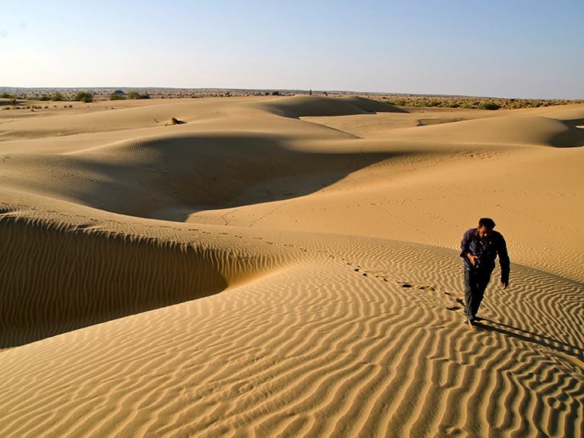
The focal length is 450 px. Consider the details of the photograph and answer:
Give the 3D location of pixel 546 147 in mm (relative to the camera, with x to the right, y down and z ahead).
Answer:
(12709, -3583, 22914)

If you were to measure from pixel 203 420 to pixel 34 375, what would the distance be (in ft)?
6.00

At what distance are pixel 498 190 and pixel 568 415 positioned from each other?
43.9 ft

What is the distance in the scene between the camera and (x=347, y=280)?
6878 mm

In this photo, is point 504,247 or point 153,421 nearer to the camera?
point 153,421

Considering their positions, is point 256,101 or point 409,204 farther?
point 256,101

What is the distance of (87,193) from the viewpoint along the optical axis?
1348cm

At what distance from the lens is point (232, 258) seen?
329 inches

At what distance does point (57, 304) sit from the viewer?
7.02 meters

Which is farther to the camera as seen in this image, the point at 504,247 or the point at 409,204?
the point at 409,204

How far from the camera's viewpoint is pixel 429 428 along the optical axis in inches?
121

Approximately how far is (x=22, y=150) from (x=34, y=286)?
1650 cm

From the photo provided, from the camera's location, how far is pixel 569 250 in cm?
1114

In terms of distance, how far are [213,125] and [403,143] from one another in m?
13.8

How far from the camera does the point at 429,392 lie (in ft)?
11.5

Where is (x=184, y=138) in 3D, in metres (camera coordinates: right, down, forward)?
(-5.39, -4.00, 22.44)

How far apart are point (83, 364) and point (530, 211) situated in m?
13.4

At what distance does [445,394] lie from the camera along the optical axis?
349 centimetres

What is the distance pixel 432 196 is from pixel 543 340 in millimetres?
10968

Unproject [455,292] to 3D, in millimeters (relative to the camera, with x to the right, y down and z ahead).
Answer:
(2417, 1090, 6730)

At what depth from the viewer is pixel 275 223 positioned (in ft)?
45.4

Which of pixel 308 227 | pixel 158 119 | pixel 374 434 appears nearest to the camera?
pixel 374 434

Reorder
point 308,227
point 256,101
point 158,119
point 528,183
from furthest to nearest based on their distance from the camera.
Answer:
point 256,101 → point 158,119 → point 528,183 → point 308,227
